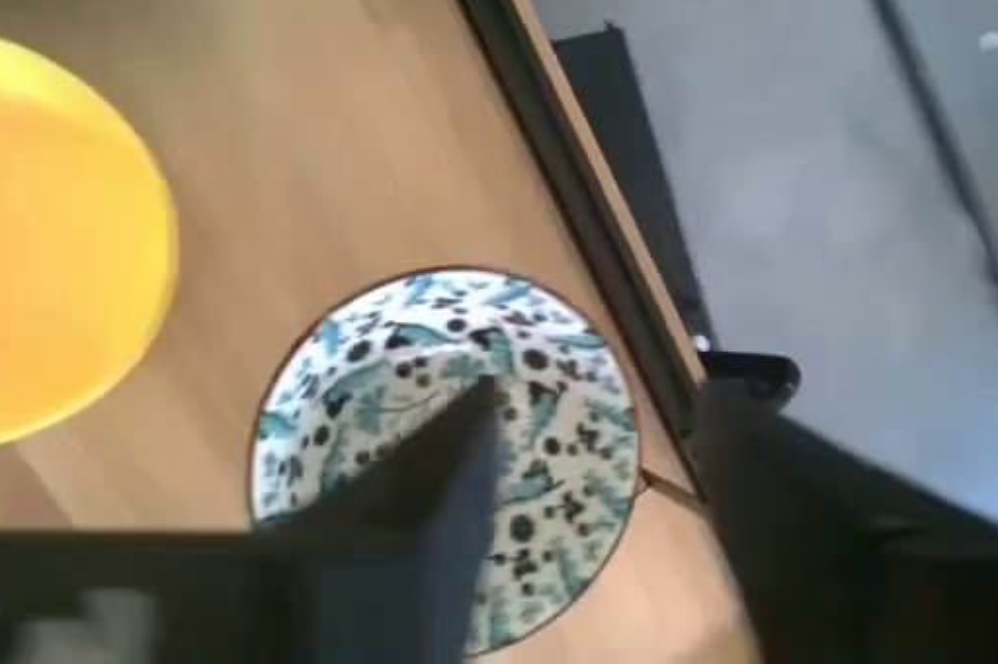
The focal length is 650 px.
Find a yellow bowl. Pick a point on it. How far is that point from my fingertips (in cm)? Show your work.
Where the fingertips would meet: at (600, 426), depth: about 10.9 cm
Yellow bowl: at (43, 202), depth: about 23.7 cm
Ahead = object depth - fingertip depth = 23.7 - 10.9 = 12.8 cm
Right of the fingertips: about -19.5 cm
Down from the fingertips: about -6.1 cm
Straight-line distance = sqrt(ahead^2 + right^2 + down^2) = sqrt(12.8^2 + (-19.5)^2 + (-6.1)^2) = 24.1 cm
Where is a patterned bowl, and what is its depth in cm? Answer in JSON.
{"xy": [448, 325], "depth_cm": 20.4}
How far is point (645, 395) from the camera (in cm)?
34.8
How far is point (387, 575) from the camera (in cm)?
5.3
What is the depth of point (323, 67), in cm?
31.1
